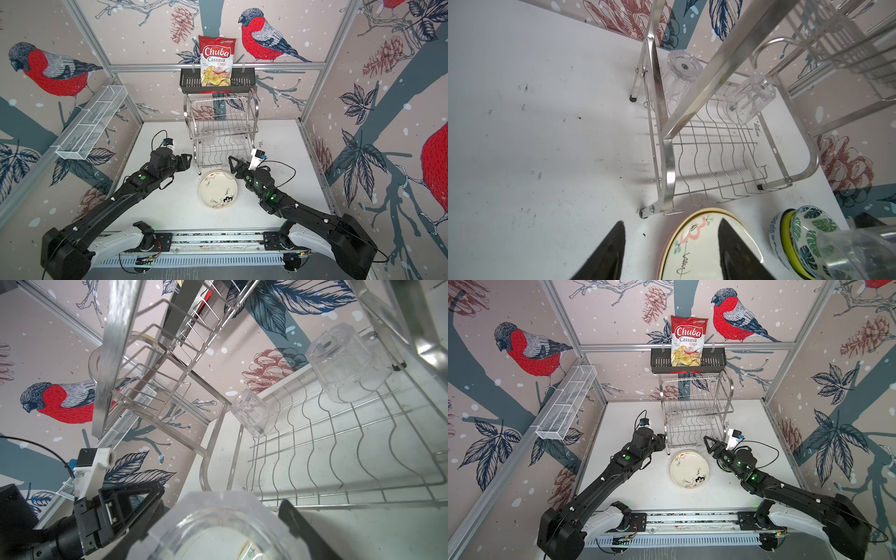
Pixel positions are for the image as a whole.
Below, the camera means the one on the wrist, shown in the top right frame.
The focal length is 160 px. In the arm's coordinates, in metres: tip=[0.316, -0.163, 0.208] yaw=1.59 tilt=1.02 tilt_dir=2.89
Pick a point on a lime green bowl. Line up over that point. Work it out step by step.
Lime green bowl: at (785, 242)
Going straight down, the gripper lands at: (620, 228)
Offset right in the image ≈ 0.298 m
Offset up in the image ≈ -0.026 m
Image right, in the arm's axes = (cos(yaw), sin(yaw)) = (cos(1.59), sin(1.59)) = (-0.019, 1.000)
Image up, in the arm's axes = (-sin(yaw), cos(yaw)) = (-1.000, -0.019)
Move = offset right × image right + offset up × image up = 0.298 × (-0.019, 1.000) + (-0.026) × (-1.000, -0.019) = (0.020, 0.298) m
Target = tip + move = (0.316, -0.163) + (0.020, 0.298) = (0.336, 0.135) m
Length of the move = √(0.020² + 0.298²) = 0.299 m
Lined up to begin with (within 0.02 m)? 0.299 ≥ 0.02, so no
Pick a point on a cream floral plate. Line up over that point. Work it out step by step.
Cream floral plate: at (690, 242)
Going straight down, the gripper lands at: (620, 228)
Offset right in the image ≈ 0.110 m
Offset up in the image ≈ -0.020 m
Image right, in the arm's axes = (cos(yaw), sin(yaw)) = (cos(1.59), sin(1.59)) = (-0.019, 1.000)
Image up, in the arm's axes = (-sin(yaw), cos(yaw)) = (-1.000, -0.019)
Move = offset right × image right + offset up × image up = 0.110 × (-0.019, 1.000) + (-0.020) × (-1.000, -0.019) = (0.018, 0.110) m
Target = tip + move = (0.316, -0.163) + (0.018, 0.110) = (0.334, -0.053) m
Length of the move = √(0.018² + 0.110²) = 0.111 m
Lined up to begin with (within 0.02 m)? 0.111 ≥ 0.02, so no
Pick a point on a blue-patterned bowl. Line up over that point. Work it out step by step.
Blue-patterned bowl: at (775, 233)
Going straight down, the gripper lands at: (620, 228)
Offset right in the image ≈ 0.301 m
Offset up in the image ≈ -0.012 m
Image right, in the arm's axes = (cos(yaw), sin(yaw)) = (cos(1.59), sin(1.59)) = (-0.019, 1.000)
Image up, in the arm's axes = (-sin(yaw), cos(yaw)) = (-1.000, -0.019)
Move = offset right × image right + offset up × image up = 0.301 × (-0.019, 1.000) + (-0.012) × (-1.000, -0.019) = (0.006, 0.301) m
Target = tip + move = (0.316, -0.163) + (0.006, 0.301) = (0.322, 0.138) m
Length of the move = √(0.006² + 0.301²) = 0.301 m
Lined up to begin with (within 0.02 m)? 0.301 ≥ 0.02, so no
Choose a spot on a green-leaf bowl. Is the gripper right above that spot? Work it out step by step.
Green-leaf bowl: at (811, 227)
Going straight down, the gripper lands at: (620, 228)
Offset right in the image ≈ 0.390 m
Offset up in the image ≈ -0.004 m
Image right, in the arm's axes = (cos(yaw), sin(yaw)) = (cos(1.59), sin(1.59)) = (-0.019, 1.000)
Image up, in the arm's axes = (-sin(yaw), cos(yaw)) = (-1.000, -0.019)
Move = offset right × image right + offset up × image up = 0.390 × (-0.019, 1.000) + (-0.004) × (-1.000, -0.019) = (-0.003, 0.390) m
Target = tip + move = (0.316, -0.163) + (-0.003, 0.390) = (0.313, 0.227) m
Length of the move = √((-0.003)² + 0.390²) = 0.390 m
Lined up (within 0.02 m)? 0.390 ≥ 0.02, so no
